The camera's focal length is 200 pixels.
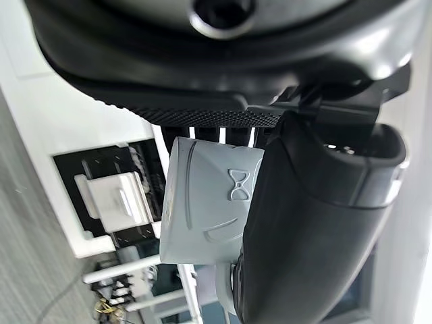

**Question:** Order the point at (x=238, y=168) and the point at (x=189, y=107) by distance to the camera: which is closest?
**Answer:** The point at (x=189, y=107)

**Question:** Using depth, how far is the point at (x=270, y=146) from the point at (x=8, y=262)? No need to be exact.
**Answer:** Approximately 142cm

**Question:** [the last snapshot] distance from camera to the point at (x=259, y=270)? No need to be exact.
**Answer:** Approximately 7cm

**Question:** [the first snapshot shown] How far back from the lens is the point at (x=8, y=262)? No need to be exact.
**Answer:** Approximately 94cm

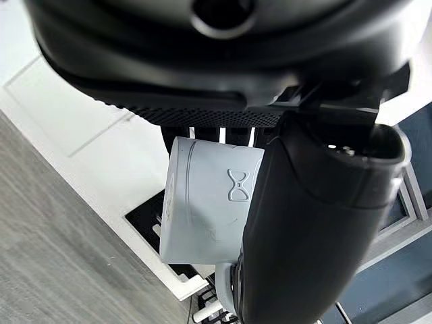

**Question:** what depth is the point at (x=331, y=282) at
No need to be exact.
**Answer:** Approximately 6cm

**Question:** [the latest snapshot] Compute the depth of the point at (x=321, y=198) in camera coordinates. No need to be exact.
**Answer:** Approximately 6cm

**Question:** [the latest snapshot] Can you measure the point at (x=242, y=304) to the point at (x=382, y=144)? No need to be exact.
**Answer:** Approximately 8cm

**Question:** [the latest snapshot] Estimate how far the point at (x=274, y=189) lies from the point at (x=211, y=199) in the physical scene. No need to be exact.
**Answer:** Approximately 4cm

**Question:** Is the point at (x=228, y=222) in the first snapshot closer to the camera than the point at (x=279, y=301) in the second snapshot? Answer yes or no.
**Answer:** No

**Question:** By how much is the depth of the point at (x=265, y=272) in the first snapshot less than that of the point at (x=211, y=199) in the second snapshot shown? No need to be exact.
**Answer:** 3cm

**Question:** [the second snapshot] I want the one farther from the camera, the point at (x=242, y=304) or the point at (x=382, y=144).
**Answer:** The point at (x=242, y=304)

